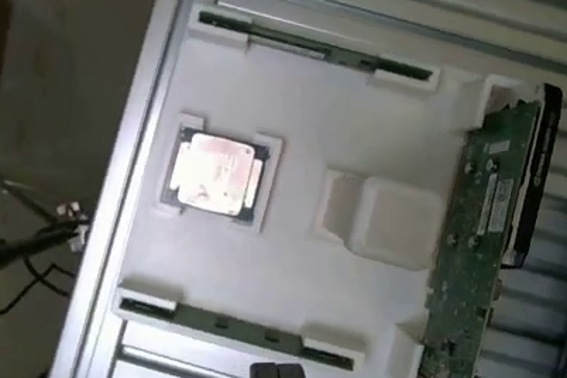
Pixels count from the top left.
**Question:** If the screen darkens row by row starting at the top, which of the green expansion card at (478, 241) or the square silver processor chip at (216, 172) goes dark first?
**Answer:** the square silver processor chip

**Question:** Would nudging the green expansion card at (478, 241) leftward in the camera's view give it more room from the square silver processor chip at (216, 172)?
**Answer:** no

**Question:** Which way in the image should the square silver processor chip at (216, 172) be dragged so it ends up nearer the green expansion card at (478, 241), left or right?
**Answer:** right

